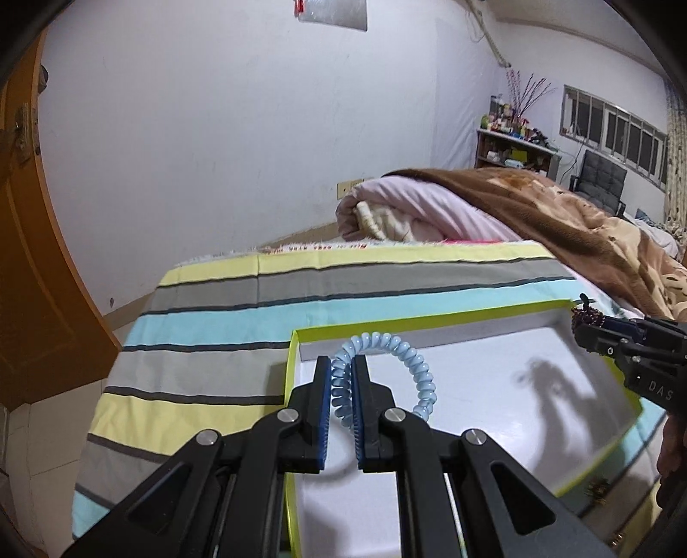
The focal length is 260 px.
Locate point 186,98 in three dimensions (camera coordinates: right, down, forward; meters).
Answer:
(-0.576, -0.743, 0.656)

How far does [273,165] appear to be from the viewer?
103.9 centimetres

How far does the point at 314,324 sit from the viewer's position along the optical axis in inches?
8.98

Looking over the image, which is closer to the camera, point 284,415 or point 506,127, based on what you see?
point 284,415

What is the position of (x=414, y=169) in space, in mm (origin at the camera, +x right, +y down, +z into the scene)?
(191, -321, 599)

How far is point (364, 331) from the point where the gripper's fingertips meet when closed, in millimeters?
62

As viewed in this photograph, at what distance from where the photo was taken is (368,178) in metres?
1.376

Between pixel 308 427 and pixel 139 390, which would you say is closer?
pixel 308 427

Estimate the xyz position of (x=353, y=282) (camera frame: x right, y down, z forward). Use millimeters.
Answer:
(14, -13, 273)

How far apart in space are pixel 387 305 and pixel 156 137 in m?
1.041

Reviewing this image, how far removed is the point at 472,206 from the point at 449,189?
0.222ft

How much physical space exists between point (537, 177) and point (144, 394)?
169.4 centimetres

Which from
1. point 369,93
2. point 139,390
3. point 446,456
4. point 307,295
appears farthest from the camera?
point 369,93

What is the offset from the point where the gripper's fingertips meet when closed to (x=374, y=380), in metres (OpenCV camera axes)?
(0.025, 0.027, 0.051)

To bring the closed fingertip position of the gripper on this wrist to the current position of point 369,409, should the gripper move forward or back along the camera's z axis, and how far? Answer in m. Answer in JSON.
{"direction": "back", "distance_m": 0.051}

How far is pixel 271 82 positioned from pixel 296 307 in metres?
1.084

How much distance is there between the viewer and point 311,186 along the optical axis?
47.59 inches

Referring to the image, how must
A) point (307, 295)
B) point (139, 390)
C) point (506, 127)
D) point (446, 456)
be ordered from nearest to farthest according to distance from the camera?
point (446, 456) → point (139, 390) → point (307, 295) → point (506, 127)

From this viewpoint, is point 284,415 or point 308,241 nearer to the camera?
point 284,415

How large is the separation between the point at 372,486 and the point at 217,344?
16.7 cm

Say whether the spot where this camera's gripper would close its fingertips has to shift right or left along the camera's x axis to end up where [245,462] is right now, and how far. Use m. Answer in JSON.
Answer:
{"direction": "left", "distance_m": 0.023}

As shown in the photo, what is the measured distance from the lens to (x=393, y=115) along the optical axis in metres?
1.227

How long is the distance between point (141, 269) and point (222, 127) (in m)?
0.684

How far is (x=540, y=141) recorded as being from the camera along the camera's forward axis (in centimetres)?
135.5

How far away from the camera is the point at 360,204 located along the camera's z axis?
0.600 meters

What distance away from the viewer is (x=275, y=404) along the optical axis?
168mm

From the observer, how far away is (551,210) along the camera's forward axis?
56.1 centimetres
